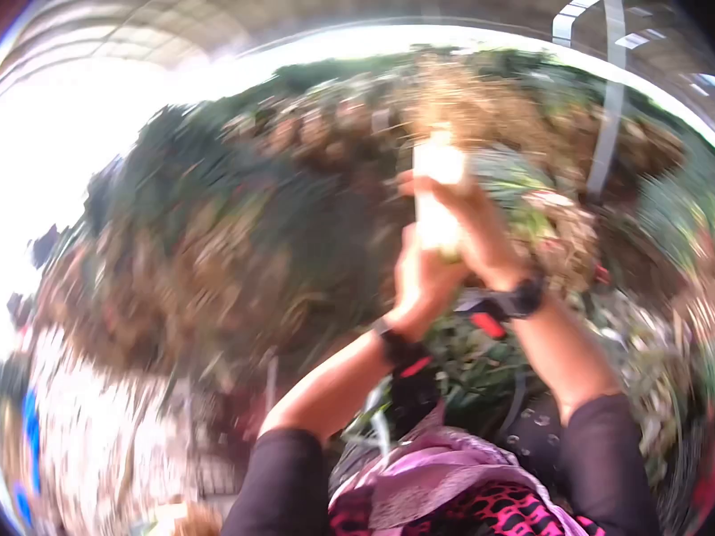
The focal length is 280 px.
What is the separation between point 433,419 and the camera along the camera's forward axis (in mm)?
465

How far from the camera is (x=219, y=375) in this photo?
3.119 ft

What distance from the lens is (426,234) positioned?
32.4 cm

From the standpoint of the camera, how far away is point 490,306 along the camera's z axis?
0.258 m

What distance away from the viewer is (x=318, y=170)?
5.048 ft

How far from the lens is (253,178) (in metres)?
1.198

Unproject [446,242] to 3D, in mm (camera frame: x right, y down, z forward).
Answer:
(107, -31, 319)

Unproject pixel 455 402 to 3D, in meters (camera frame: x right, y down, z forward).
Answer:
(0.280, 0.377, 0.675)

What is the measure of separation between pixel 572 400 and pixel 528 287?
0.159 meters

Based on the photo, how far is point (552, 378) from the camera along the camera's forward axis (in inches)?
9.47

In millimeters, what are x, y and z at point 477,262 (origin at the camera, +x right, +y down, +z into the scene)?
(117, -6, 251)

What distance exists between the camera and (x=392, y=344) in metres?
0.317

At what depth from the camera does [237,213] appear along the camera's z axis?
101.8cm

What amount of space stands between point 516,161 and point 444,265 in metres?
1.057
